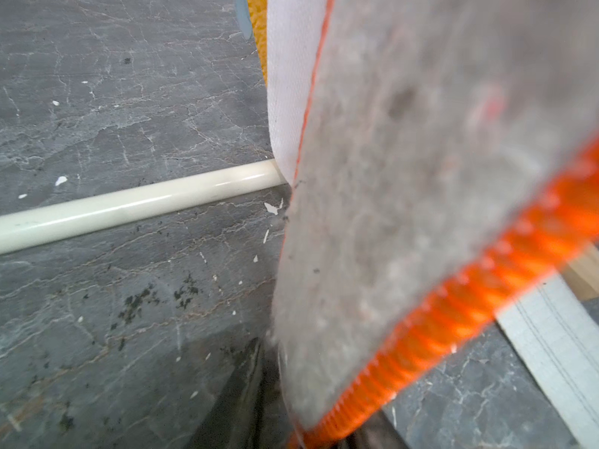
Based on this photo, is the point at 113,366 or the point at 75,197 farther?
the point at 75,197

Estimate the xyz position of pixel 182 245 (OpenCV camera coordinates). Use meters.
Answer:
(-0.056, 0.009, 0.121)

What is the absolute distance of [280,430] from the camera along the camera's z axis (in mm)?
90

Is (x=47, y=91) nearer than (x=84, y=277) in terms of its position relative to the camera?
No

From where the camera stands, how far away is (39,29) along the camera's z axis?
7.97 inches

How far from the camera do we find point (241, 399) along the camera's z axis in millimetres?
70

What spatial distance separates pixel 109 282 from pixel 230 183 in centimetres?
6.5

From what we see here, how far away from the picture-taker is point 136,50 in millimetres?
207

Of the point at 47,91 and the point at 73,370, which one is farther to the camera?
the point at 47,91

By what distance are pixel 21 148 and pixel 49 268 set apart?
0.269 ft

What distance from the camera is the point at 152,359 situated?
9.5 cm

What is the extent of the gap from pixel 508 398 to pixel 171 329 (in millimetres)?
140

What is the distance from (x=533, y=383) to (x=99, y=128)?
10.20 inches

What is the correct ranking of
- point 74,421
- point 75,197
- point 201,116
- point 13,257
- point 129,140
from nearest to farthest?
point 74,421 → point 13,257 → point 75,197 → point 129,140 → point 201,116

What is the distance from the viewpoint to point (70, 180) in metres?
0.131

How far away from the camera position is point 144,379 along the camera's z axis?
92mm

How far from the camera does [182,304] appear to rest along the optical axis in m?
0.107

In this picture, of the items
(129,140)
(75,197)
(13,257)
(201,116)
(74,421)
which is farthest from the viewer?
(201,116)

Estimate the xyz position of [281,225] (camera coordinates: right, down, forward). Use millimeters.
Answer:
(-10, 0, 135)

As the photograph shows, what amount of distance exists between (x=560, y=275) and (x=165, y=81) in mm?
282

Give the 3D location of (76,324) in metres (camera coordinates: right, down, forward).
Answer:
(-0.086, 0.036, 0.097)

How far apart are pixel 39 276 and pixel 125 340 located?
47 millimetres

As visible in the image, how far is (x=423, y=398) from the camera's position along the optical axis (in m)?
0.102
